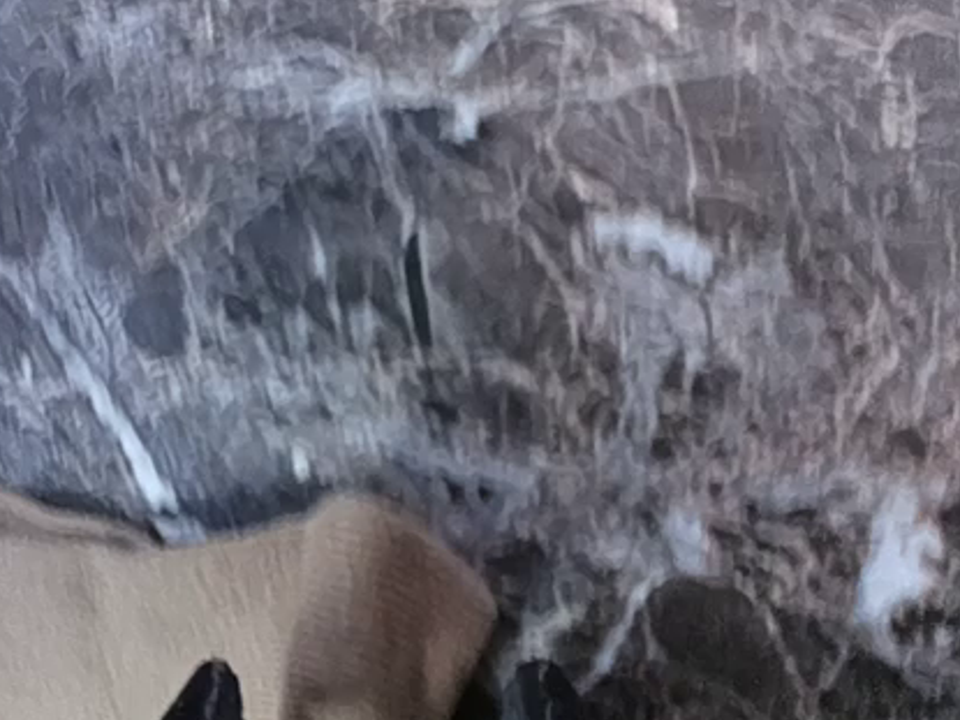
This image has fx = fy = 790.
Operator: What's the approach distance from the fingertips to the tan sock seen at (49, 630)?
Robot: Looking down the gripper's axis, the fingertips are behind the tan sock seen at (49, 630) by 33 millimeters.
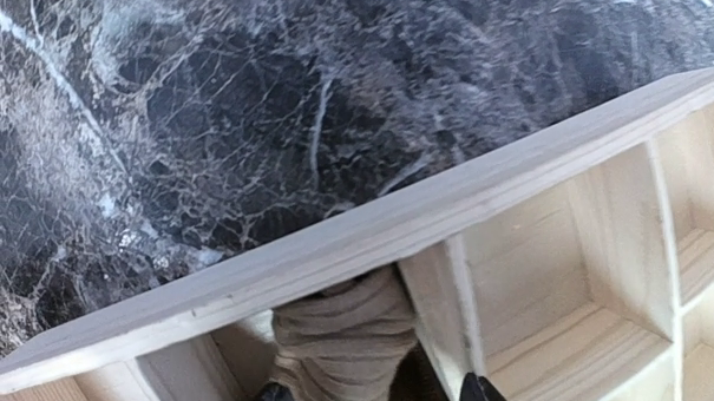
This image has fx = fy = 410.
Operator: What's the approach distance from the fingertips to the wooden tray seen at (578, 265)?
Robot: Looking down the gripper's axis, the fingertips are behind the wooden tray by 62 millimeters.
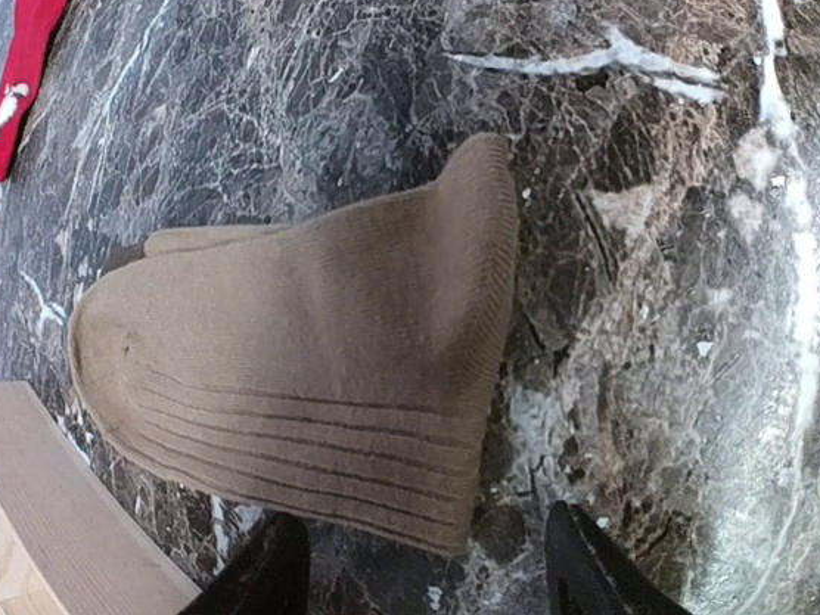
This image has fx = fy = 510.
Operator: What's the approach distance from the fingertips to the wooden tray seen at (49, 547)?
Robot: Looking down the gripper's axis, the fingertips are behind the wooden tray by 17 millimeters.
